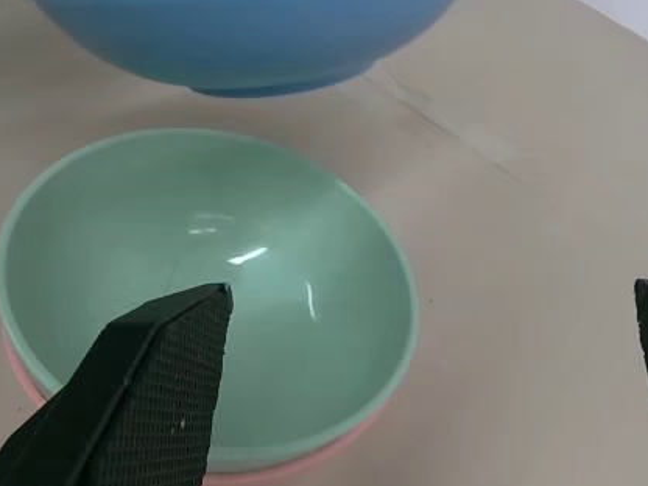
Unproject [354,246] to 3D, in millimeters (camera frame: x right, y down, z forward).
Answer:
(13, 2, 256)

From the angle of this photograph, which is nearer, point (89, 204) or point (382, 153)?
point (89, 204)

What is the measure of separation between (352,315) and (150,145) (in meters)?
0.101

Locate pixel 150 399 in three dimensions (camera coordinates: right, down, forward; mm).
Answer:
(-20, 18, 72)

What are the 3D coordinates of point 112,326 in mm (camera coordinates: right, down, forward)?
(-27, 11, 81)

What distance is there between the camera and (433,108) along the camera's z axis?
0.434 metres

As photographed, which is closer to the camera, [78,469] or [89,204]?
[78,469]

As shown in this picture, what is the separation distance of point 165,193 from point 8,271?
7.4 centimetres

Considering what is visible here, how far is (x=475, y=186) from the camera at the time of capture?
1.272 ft

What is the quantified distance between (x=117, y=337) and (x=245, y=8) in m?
0.093

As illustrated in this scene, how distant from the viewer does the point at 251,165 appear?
0.834 feet

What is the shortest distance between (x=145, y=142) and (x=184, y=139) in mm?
15

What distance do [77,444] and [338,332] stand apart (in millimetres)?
187

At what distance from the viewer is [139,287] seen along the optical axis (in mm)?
238

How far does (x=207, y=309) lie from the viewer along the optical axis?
9.2cm

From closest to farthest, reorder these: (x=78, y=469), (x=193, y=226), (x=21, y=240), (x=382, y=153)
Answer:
(x=78, y=469) < (x=21, y=240) < (x=193, y=226) < (x=382, y=153)

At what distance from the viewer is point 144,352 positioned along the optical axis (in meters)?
0.074

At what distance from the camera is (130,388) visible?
69mm

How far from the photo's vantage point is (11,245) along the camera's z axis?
7.44 inches

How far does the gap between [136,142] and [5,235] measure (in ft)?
0.204

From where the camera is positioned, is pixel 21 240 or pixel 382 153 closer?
pixel 21 240

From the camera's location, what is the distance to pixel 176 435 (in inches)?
3.12

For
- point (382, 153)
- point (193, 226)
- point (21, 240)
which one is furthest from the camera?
point (382, 153)
